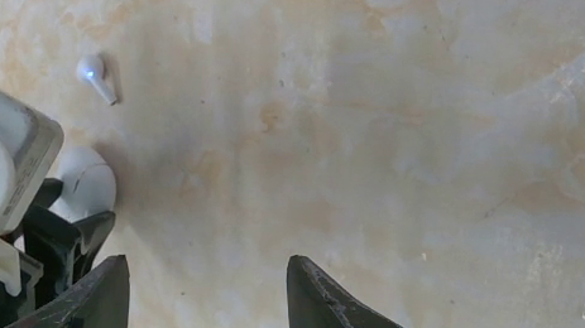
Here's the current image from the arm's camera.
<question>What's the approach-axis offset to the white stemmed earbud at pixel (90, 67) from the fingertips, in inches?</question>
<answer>6.6 inches</answer>
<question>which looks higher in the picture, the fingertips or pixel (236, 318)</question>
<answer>the fingertips</answer>
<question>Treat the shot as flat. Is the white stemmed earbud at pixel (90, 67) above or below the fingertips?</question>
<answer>above</answer>
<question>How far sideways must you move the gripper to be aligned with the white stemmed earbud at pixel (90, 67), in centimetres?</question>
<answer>6.9 centimetres to the left</answer>
